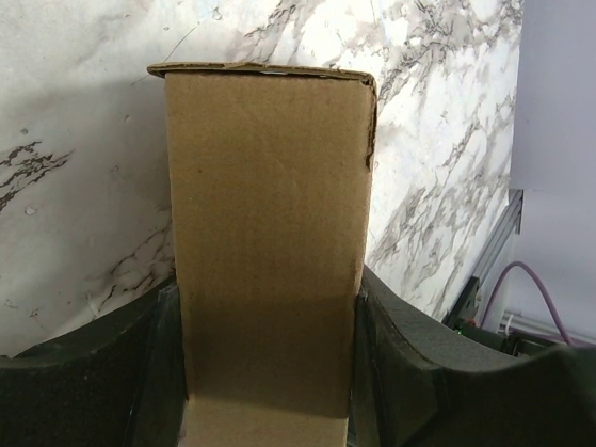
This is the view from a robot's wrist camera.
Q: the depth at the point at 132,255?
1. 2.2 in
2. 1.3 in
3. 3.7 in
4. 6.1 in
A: 4.
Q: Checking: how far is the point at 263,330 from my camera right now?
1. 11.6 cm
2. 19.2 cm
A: 1.
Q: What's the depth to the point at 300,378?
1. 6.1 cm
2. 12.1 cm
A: 2.
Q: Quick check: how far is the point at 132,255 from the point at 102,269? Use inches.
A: 0.5 in.
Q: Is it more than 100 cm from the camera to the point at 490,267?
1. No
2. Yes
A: 1.
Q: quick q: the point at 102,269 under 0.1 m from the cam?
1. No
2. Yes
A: 1.
